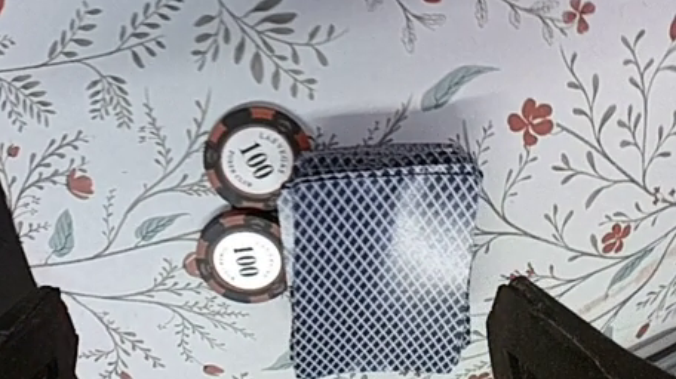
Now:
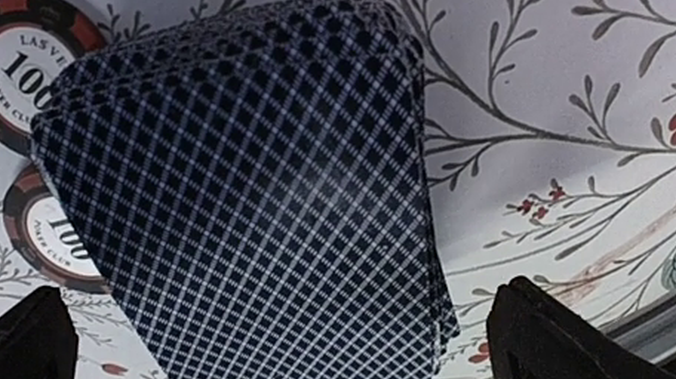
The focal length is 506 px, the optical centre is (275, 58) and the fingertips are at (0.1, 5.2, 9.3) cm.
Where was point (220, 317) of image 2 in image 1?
[342, 315]
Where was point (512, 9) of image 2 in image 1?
[520, 163]
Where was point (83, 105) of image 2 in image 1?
[324, 179]
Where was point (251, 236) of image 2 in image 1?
[373, 269]
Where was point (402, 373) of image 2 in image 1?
[435, 364]
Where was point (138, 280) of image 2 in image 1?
[306, 290]
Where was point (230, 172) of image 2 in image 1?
[376, 233]
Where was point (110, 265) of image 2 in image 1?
[295, 278]
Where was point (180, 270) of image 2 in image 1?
[330, 286]
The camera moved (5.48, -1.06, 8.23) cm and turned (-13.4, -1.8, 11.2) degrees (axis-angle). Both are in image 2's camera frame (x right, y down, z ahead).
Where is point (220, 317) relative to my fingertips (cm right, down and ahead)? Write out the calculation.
Same point in image 1: (342, 315)
Lens distortion: too large to triangulate
Estimated depth ≈ 9.2 cm
Right of the camera ≈ -1.1 cm
Down from the camera ≈ 5.2 cm
From the fingertips = (right, down, depth) − fingertips = (-1.1, 5.2, 9.2) − (0.1, 5.2, 9.3) = (-1.2, 0.0, -0.1) cm
Between the fingers? yes
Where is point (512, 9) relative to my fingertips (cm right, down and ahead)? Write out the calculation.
Same point in image 1: (520, 163)
Lens distortion: too large to triangulate
Estimated depth ≈ 9.6 cm
Right of the camera ≈ 4.8 cm
Down from the camera ≈ -1.0 cm
From the fingertips = (right, down, depth) − fingertips = (4.8, -1.0, 9.6) − (0.1, 5.2, 9.3) = (4.7, -6.2, 0.3) cm
Between the fingers? no
